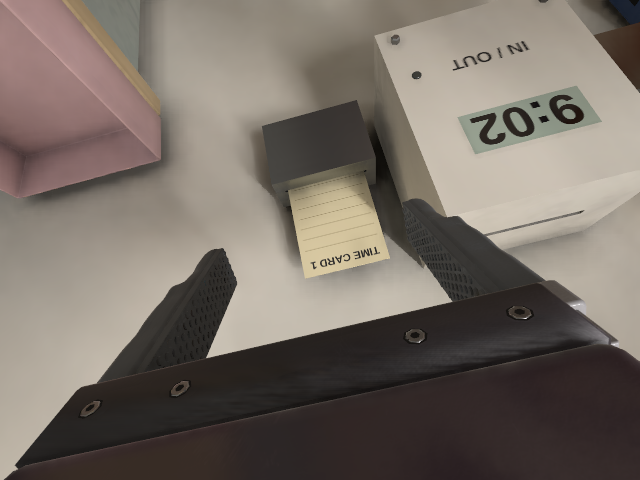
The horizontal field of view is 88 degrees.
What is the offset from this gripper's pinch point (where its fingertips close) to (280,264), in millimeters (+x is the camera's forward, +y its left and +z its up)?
(175, 41, -24)

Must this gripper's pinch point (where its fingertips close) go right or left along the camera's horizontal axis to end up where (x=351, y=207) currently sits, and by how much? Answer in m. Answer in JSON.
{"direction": "right", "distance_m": 0.035}

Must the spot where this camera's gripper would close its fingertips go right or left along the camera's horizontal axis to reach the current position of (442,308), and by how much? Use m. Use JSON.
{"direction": "right", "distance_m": 0.029}

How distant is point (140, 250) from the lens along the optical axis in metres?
0.40

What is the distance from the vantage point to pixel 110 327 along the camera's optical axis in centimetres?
36.4

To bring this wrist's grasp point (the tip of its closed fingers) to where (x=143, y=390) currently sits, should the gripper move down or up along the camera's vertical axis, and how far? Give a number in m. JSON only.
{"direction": "down", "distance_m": 0.031}

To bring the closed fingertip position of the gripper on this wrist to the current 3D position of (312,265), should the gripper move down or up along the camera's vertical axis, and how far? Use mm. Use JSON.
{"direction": "down", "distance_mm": 23}

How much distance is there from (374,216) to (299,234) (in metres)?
0.08

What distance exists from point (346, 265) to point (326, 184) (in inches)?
3.67

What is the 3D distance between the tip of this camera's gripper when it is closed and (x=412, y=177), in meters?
0.15

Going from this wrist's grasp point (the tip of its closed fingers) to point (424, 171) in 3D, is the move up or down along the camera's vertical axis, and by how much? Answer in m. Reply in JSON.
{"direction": "up", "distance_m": 0.054}

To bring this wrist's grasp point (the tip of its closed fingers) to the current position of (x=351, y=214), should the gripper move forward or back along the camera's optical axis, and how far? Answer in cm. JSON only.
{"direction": "forward", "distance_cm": 15.2}

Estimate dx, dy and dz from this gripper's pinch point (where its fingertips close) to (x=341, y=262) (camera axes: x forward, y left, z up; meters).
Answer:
(0.135, -0.023, -0.019)

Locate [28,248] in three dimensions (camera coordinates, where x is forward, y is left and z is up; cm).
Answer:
(42.2, 37.3, -1.1)

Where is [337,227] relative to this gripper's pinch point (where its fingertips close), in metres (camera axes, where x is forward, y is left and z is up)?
(0.149, -0.020, 0.015)

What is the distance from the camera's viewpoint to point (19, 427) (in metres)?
0.34

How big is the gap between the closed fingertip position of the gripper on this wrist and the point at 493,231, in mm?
170

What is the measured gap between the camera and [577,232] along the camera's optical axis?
1.068 feet

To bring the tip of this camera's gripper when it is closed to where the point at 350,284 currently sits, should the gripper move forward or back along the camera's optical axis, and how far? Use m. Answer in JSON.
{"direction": "forward", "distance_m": 0.155}

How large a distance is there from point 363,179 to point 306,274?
11.8 cm
